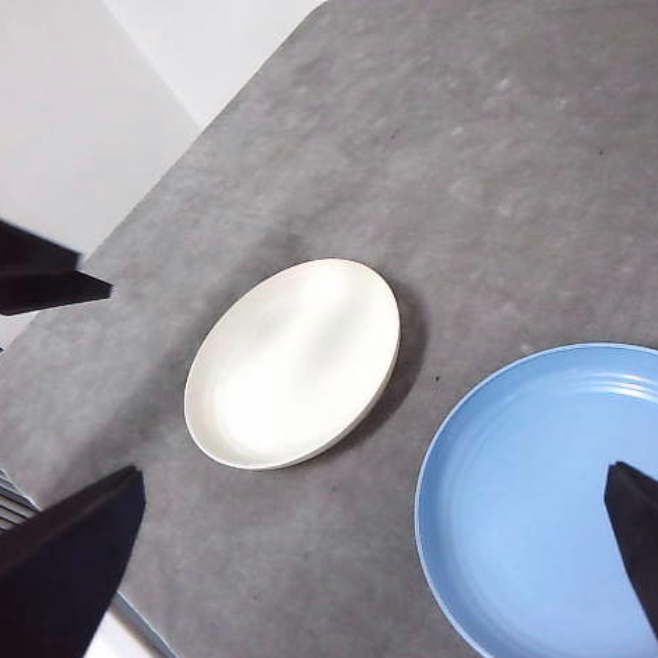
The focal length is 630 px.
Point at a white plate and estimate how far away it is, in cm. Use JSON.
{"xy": [295, 361], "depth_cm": 52.8}
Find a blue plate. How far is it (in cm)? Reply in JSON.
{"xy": [545, 489], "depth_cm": 37.6}
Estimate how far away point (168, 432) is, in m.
0.558
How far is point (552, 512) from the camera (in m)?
0.367
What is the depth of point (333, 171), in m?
0.673
